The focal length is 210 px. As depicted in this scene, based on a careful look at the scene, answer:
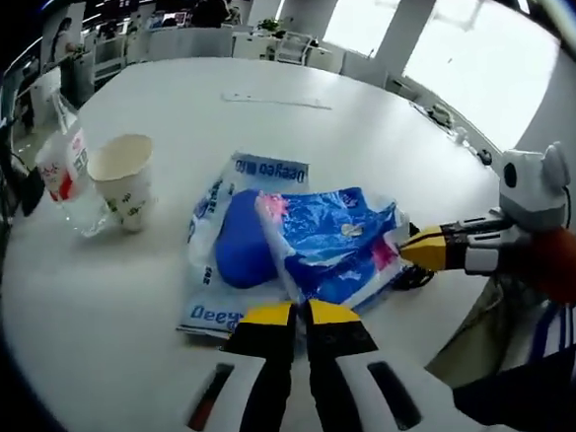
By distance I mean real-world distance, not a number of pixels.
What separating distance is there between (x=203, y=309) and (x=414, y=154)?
585 mm

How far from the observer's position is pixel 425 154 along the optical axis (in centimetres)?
51.5

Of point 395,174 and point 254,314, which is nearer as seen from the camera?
point 254,314

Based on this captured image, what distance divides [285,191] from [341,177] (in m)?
0.112

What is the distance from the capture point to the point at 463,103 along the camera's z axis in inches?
57.53

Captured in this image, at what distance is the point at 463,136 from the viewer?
0.970 metres

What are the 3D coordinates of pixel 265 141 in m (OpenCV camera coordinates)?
(-0.038, -0.122, 0.327)

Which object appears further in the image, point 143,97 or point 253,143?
point 143,97

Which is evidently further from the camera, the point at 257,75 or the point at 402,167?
the point at 257,75

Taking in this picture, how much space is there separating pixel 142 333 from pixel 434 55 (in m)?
3.169

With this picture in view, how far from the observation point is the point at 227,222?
205 millimetres

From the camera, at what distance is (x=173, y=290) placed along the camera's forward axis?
15.7cm

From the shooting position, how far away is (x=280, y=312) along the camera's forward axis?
3.80 inches

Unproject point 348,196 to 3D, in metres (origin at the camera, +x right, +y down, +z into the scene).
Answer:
(0.055, -0.017, 0.184)

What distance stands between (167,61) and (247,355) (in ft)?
3.431

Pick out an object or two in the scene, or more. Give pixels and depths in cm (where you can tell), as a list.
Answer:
- thin strip [275, 100]: 45.6 cm
- white table [305, 84]: 62.4 cm
- crumpled blue plastic bag [324, 237]: 14.5 cm
- clear plastic bottle [63, 163]
- paper cup [124, 180]: 12.3 cm

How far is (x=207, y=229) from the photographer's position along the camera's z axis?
199mm

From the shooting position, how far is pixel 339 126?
0.443m
